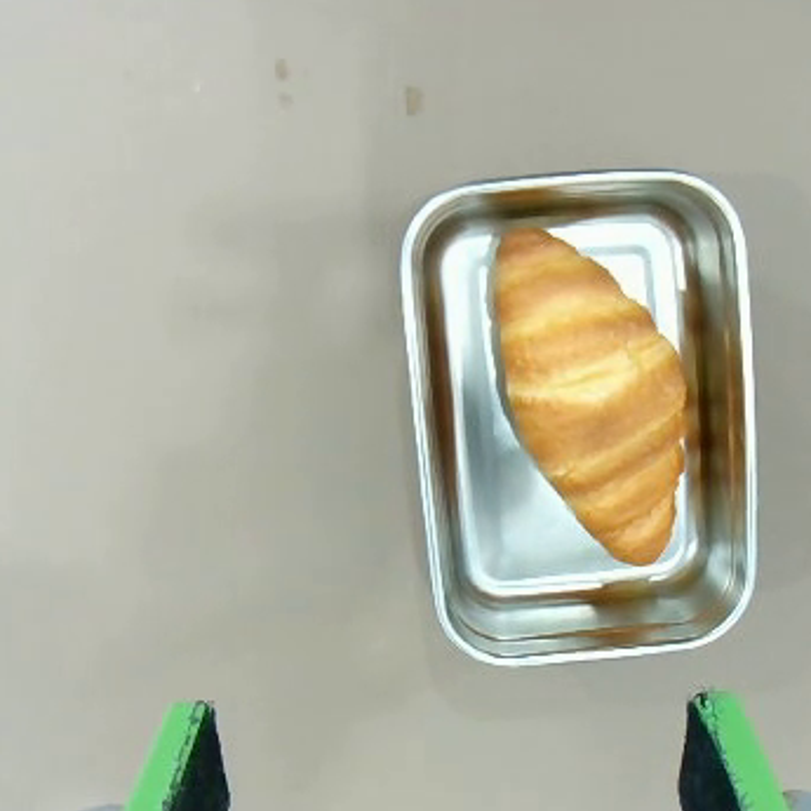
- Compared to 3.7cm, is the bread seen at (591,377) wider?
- Yep
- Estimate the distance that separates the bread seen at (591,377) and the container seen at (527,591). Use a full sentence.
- As the crow flies, the bread seen at (591,377) to the container seen at (527,591) is 11.5cm.
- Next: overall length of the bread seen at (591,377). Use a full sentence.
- The longest measurement of the bread seen at (591,377) is around 12.6cm.
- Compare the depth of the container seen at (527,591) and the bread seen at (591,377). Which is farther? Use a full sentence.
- As for the container seen at (527,591) and the bread seen at (591,377), the farther away is the container.
